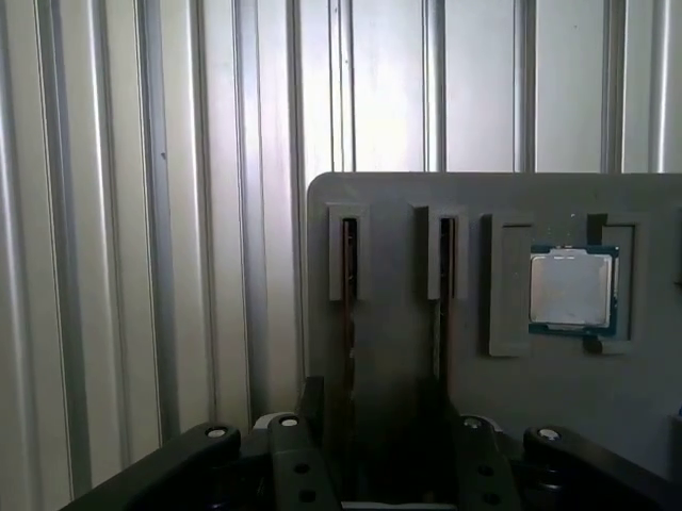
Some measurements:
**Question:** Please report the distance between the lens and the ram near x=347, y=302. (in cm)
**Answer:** I'd say 16.6 cm.

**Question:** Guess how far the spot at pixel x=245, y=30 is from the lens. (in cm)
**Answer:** Around 17.4 cm.

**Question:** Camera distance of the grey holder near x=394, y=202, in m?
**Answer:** 0.172 m.

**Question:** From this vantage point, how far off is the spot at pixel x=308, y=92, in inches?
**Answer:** It's about 6.9 in away.

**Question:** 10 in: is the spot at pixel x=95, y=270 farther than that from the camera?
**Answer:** No.

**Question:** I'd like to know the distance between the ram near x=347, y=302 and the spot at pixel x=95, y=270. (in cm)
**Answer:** That's roughly 10.9 cm.

